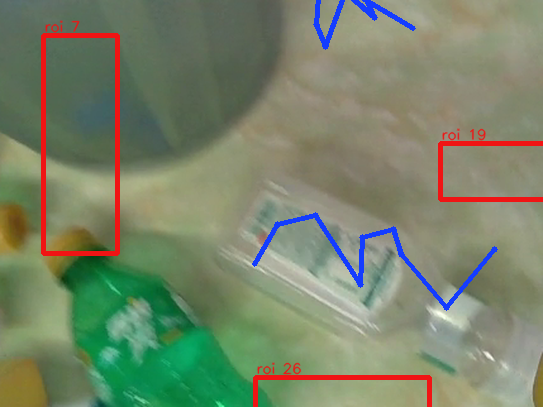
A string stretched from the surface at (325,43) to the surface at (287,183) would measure 0.139 m.
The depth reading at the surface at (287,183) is 0.250 m.
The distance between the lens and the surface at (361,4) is 0.347 m.
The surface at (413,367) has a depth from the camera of 0.268 m.
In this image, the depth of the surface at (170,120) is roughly 0.274 m.
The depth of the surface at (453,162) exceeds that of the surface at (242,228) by 0.059 m.
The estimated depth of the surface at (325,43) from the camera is 0.340 m.
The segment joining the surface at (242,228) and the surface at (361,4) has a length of 0.203 m.
